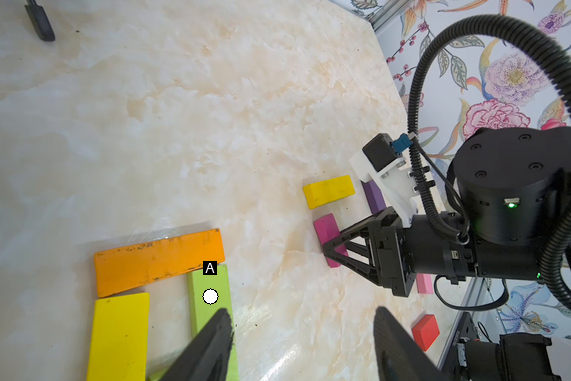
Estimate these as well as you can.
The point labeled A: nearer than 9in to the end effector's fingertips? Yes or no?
yes
